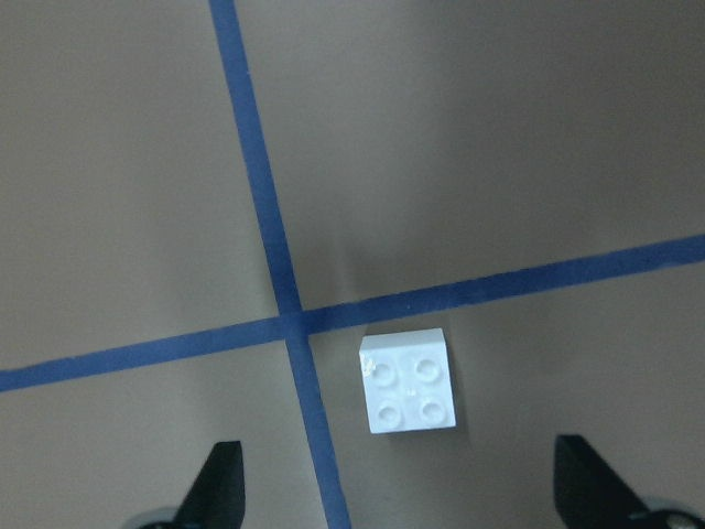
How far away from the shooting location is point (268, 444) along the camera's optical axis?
210 mm

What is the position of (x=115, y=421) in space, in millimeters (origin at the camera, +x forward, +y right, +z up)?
(217, -102, -66)

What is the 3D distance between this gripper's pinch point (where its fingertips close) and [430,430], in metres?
0.045

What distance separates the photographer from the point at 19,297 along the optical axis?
214mm

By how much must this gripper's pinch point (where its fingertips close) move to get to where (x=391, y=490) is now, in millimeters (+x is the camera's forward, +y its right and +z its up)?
(47, 2, -33)

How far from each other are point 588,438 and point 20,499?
0.803ft

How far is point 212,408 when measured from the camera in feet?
0.691

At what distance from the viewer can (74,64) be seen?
0.648ft

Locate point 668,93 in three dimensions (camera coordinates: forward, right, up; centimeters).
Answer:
(17.7, 10.8, 6.0)

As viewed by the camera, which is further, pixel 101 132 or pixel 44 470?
pixel 44 470

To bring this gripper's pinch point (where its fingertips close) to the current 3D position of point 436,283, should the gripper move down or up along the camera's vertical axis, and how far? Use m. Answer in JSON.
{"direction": "up", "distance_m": 0.051}

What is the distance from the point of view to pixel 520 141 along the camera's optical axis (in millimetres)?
184

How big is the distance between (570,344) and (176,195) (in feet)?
0.528

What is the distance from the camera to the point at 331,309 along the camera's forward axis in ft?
0.656

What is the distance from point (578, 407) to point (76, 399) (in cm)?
20.5

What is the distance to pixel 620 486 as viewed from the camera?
115 mm

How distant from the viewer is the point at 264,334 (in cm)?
20.4

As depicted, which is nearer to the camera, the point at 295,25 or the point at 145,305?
the point at 295,25

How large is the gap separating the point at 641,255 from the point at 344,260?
0.355 feet

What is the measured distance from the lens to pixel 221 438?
21.2 centimetres

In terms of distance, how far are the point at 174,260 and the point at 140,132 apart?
5.1 centimetres

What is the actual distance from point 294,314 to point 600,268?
11.6 centimetres

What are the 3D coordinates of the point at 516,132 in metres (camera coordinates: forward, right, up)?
(0.184, 0.058, 0.048)

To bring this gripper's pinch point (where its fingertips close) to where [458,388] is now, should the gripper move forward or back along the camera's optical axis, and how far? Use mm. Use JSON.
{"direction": "forward", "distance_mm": 38}

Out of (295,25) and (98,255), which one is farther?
(98,255)
